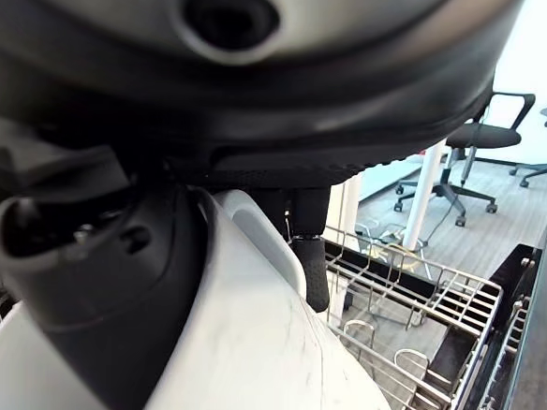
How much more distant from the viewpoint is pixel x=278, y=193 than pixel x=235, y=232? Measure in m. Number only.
0.060
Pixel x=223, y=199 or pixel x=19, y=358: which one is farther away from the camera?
pixel x=223, y=199
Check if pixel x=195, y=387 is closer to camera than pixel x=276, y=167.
Yes.
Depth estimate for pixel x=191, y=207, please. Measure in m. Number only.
0.068
